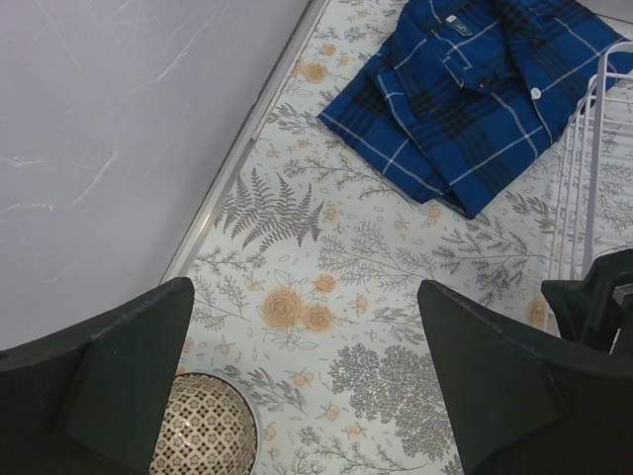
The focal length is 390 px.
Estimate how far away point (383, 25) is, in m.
0.506
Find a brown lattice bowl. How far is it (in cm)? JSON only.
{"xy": [210, 430], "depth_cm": 34.5}
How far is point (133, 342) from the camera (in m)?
0.101
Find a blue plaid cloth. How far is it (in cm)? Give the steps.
Pixel: (451, 111)
Endpoints: (399, 24), (551, 144)
Apparent size = sqrt((551 - 399)**2 + (144 - 24)**2) = 194 px
True size ~ 21.7 cm
Depth = focal length * true size / apparent size = 390 * 21.7 / 194 = 43.6 cm
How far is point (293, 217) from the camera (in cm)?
45.7
